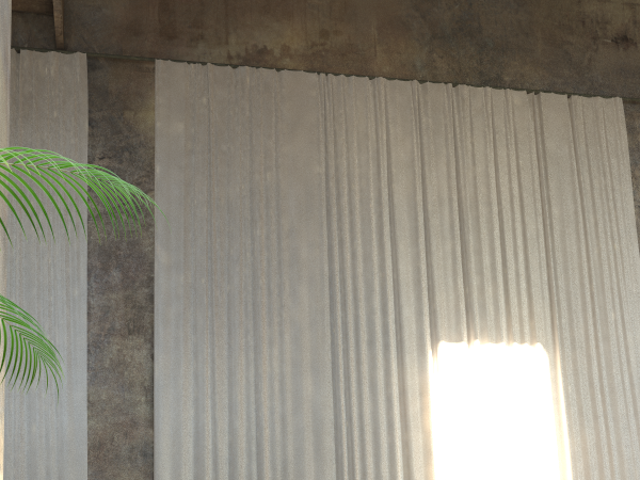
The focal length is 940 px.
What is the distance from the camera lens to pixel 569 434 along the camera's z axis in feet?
45.4

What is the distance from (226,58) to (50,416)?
6130 mm

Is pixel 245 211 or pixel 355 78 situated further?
pixel 355 78

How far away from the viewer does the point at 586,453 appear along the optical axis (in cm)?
1388

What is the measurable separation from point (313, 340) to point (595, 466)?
4714 mm

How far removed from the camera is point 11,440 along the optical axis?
1208 centimetres

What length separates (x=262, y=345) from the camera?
43.6 ft

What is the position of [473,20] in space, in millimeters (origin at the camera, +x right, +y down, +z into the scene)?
(2512, -3529, 16326)

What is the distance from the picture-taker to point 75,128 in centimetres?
1386

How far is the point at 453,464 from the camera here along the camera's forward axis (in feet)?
43.8

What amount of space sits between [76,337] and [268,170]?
380 centimetres

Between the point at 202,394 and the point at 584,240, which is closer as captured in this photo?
the point at 202,394

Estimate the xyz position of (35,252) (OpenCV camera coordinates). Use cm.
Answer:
(-391, 17, 1305)

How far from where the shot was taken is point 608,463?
1391cm

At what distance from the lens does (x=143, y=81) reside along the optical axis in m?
14.6

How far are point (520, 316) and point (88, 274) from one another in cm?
648

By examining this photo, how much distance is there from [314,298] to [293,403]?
5.28 ft

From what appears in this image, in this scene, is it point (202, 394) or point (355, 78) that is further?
point (355, 78)

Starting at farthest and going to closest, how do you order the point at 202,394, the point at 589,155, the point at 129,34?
the point at 589,155
the point at 129,34
the point at 202,394

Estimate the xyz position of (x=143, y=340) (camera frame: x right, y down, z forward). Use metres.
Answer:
(-2.48, 1.40, 13.14)

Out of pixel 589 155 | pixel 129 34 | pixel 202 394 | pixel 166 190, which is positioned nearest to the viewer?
pixel 202 394

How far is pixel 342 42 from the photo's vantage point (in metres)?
15.6

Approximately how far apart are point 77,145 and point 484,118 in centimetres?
634
